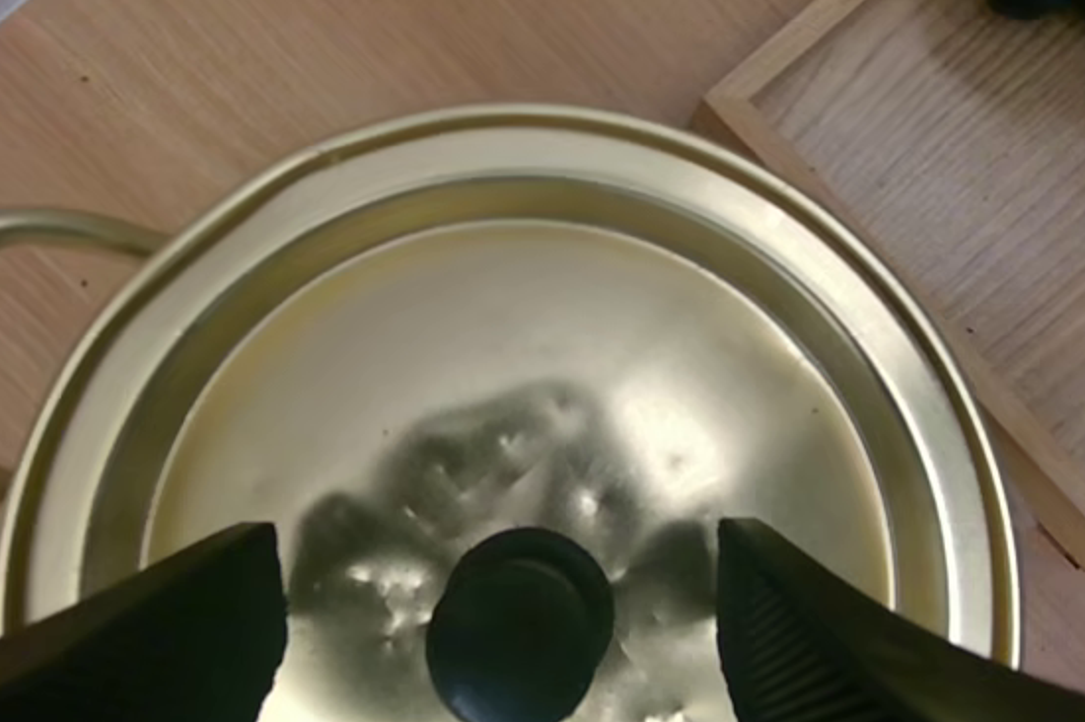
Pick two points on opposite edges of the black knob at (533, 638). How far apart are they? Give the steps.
Real size ≈ 2.3 cm
Edges: (443, 596), (595, 668)
Size in pixels = √((595 − 443)² + (668 − 596)²) = 168 px
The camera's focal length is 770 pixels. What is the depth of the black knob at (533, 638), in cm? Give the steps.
Distance = focal length × real size ÷ size in pixels = 770 × 2.3 ÷ 168 = 10.5 cm
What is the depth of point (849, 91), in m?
0.203
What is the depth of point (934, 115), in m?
0.203
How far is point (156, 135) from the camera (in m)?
0.206
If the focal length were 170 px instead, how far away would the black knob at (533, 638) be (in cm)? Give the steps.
Distance = focal length × real size ÷ size in pixels = 170 × 2.3 ÷ 168 = 2.3 cm
